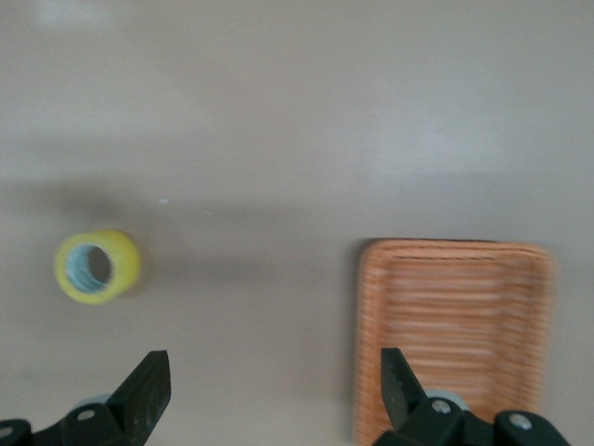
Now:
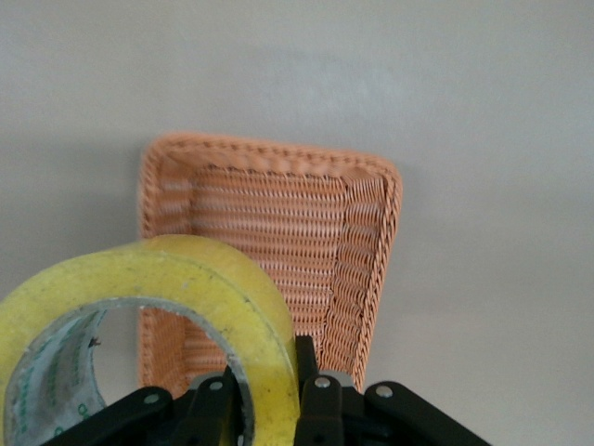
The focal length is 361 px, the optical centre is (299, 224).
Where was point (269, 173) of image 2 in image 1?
[441, 259]
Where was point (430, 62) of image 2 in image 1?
[557, 170]
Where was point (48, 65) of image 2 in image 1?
[296, 202]
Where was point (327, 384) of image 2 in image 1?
on the gripper
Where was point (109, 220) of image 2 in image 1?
[330, 298]
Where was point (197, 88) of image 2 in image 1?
[389, 207]
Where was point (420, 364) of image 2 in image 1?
[579, 409]
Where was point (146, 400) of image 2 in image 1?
on the gripper
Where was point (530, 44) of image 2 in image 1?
out of view
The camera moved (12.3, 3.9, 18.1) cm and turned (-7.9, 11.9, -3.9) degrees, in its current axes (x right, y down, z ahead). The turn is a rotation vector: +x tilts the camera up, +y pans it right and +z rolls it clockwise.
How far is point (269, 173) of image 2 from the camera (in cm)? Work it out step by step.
In image 1: (441, 259)
Lens distortion: small
Without the rotation = (441, 259) rotated by (7.9, -11.9, 3.9) degrees = (358, 215)
Shift in x = 358 - 269 = 89 px
Pixels from centre = 358 - 299 = 59 px
Depth = (focal length * move right - pixels from centre * move ahead) / shift = (361 * 12.3 - 59 * 18.1) / 89 = (4440.3 - 1067.9) / 89 = 3372.4 / 89 = 37.9 cm
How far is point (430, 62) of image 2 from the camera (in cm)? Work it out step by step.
In image 1: (557, 170)
Lens distortion: small
Without the rotation = (557, 170) rotated by (7.9, -11.9, 3.9) degrees = (466, 141)
Shift in y = 141 - 62 = 79 px
Pixels from centre = 141 - 224 = -83 px
Depth = (focal length * move down - pixels from centre * move ahead) / shift = (361 * 3.9 - (-83) * 18.1) / 79 = (1407.9 - (-1502.3)) / 79 = 2910.2 / 79 = 36.8 cm
